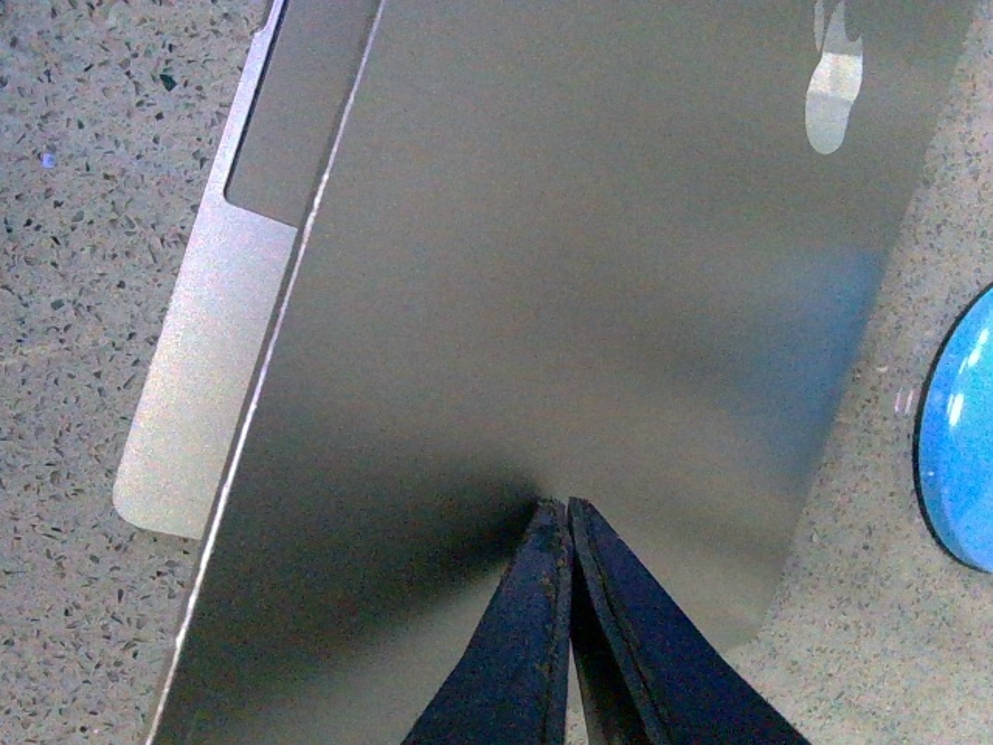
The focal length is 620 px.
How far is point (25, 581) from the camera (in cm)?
14.9
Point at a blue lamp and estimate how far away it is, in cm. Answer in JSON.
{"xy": [953, 438], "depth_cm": 24.4}
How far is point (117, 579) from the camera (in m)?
0.156
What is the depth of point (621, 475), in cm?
11.5
